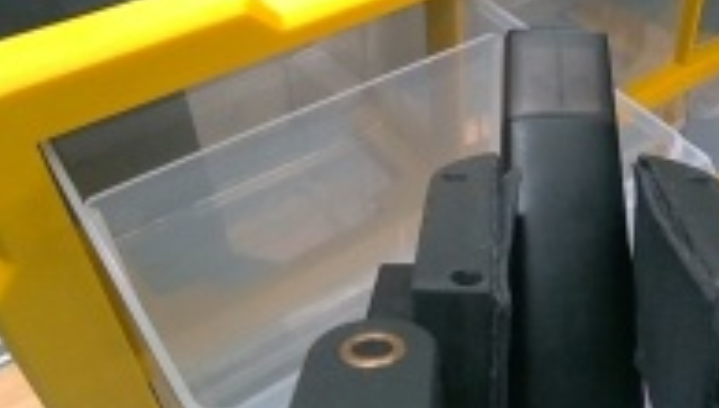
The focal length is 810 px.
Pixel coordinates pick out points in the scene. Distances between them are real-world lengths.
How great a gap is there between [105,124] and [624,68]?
20.2 centimetres

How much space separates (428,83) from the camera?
21.3cm

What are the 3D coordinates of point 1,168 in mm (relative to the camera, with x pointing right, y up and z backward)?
(-73, 8, -181)

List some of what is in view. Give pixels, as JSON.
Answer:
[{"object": "black rectangular block", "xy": [561, 287]}]

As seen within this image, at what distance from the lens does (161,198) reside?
190 millimetres

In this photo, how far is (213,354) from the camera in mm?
243

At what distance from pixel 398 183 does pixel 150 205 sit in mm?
73

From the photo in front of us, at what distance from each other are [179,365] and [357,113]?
0.09 meters

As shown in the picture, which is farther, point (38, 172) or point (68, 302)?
point (68, 302)

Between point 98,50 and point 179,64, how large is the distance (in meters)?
0.02

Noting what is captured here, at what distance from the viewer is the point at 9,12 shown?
19.0 centimetres

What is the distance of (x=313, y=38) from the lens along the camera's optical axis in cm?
20.4

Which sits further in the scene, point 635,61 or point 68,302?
point 635,61

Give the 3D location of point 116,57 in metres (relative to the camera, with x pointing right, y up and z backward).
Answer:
(-0.051, 0.031, -0.181)

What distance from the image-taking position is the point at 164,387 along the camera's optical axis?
24.1cm

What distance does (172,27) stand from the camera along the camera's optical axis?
185mm

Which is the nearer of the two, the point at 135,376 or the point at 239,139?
the point at 239,139

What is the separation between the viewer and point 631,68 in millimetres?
313
